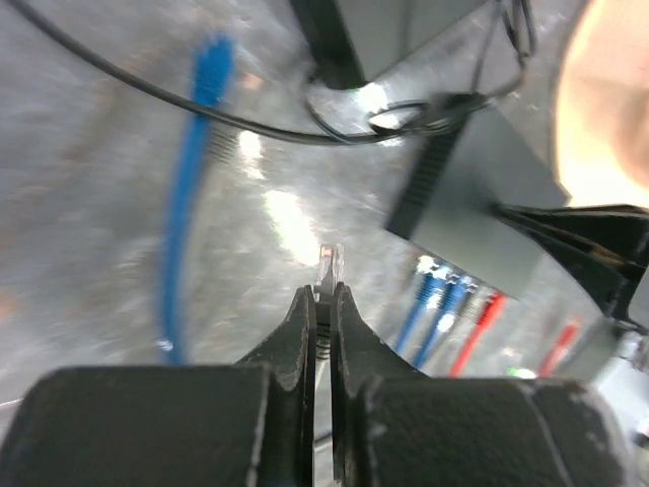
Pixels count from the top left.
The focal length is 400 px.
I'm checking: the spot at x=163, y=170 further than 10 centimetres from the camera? Yes
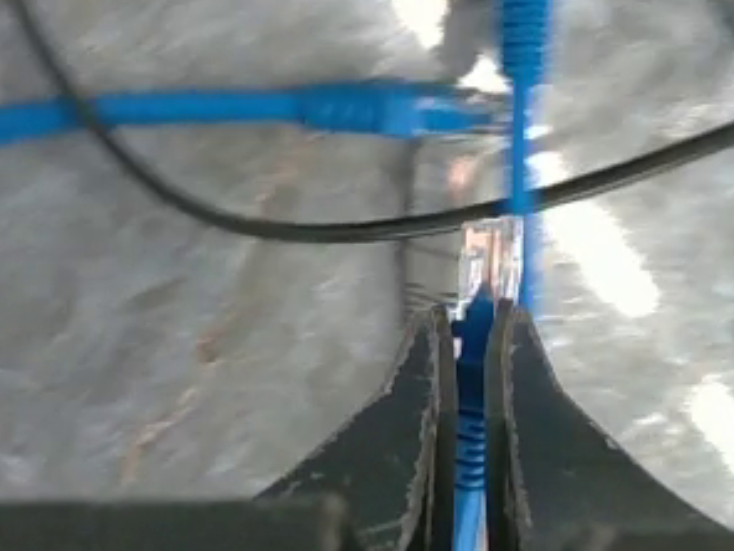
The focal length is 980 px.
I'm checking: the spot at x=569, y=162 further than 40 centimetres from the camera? No
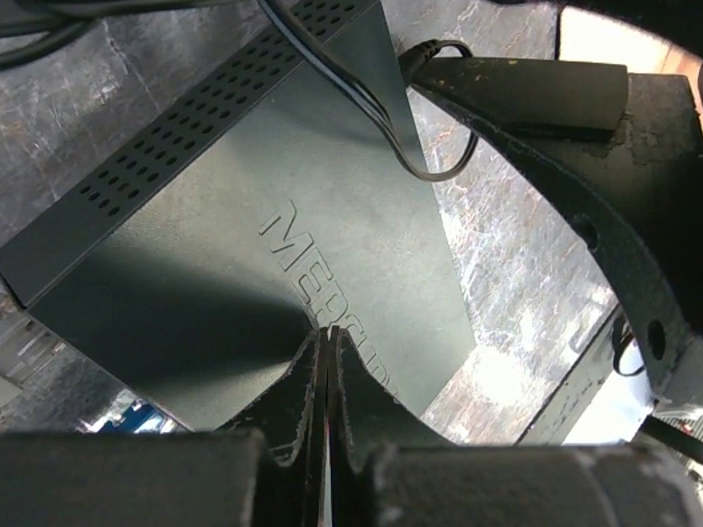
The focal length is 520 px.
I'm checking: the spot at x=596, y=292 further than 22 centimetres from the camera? Yes
